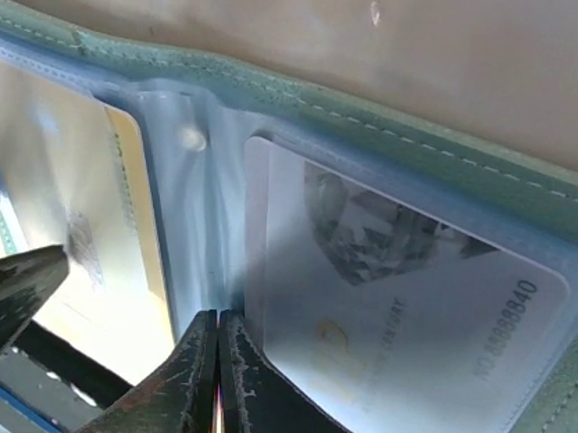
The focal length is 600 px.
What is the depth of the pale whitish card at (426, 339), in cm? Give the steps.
Real size ≈ 5.5 cm
Edge pixels: (249, 253), (533, 391)
Apparent size = sqrt((533 - 249)^2 + (391 - 253)^2) = 316 px
Depth = focal length * real size / apparent size = 600 * 5.5 / 316 = 10.4 cm
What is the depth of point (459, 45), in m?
0.079
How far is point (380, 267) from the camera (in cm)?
10.0
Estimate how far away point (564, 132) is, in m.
0.078
